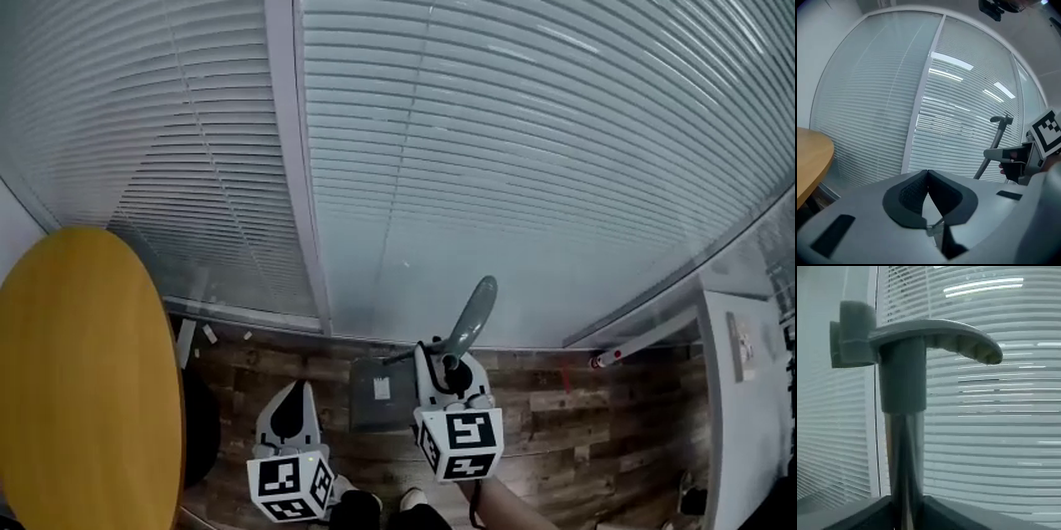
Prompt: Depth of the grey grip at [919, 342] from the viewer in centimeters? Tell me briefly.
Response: Estimated at 7.3 centimeters.

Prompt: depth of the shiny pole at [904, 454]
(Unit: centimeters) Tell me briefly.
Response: Roughly 7.5 centimeters.

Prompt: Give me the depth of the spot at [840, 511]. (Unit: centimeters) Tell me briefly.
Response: 6.0 centimeters.

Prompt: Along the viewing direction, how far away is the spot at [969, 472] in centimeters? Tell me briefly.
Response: 32.2 centimeters, roughly.

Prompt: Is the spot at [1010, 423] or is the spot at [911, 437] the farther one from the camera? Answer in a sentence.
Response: The spot at [1010, 423] is the farther one.

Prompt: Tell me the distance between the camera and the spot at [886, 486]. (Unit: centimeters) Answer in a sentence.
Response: The depth is 37.7 centimeters.

